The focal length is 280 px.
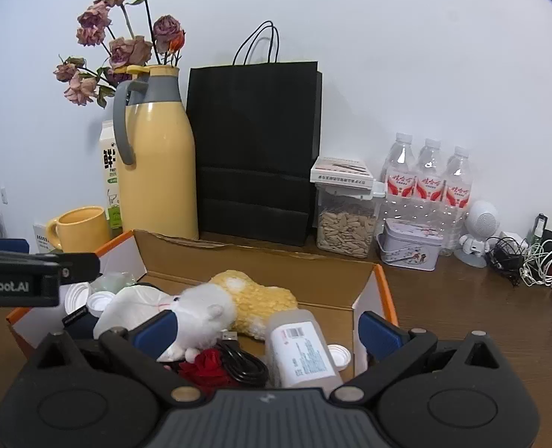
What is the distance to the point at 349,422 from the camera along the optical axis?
0.044 meters

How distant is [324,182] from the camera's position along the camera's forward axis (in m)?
0.419

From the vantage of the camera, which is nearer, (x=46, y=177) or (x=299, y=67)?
(x=299, y=67)

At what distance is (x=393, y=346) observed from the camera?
0.093m

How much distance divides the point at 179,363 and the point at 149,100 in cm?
36.6

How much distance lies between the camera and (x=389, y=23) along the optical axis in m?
0.426

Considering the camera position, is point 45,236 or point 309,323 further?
point 45,236

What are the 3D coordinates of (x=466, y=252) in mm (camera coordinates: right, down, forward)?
(406, 52, 489)

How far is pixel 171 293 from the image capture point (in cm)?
33.8

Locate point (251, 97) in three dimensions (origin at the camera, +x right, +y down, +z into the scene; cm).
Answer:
(-4.2, -22.4, 45.5)

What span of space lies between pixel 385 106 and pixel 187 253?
458mm

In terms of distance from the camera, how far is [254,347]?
10.14 inches

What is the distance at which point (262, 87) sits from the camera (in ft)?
1.448

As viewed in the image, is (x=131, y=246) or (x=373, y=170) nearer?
(x=131, y=246)

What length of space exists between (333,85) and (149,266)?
0.474 metres

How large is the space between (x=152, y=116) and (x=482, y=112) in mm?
625

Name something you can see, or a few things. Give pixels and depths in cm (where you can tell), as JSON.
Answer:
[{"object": "wooden table", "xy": [456, 313], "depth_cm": 32.5}, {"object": "plush toy", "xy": [230, 299], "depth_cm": 23.9}, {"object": "black USB cable", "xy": [241, 366]}]

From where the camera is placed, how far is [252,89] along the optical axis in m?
0.449
